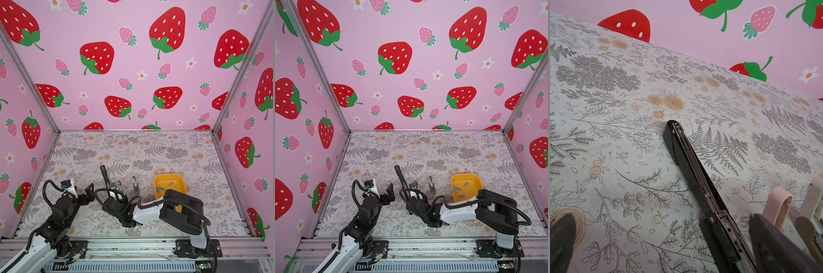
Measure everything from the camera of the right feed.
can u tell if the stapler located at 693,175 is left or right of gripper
Right.

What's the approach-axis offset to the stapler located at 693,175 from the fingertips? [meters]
0.117 m.

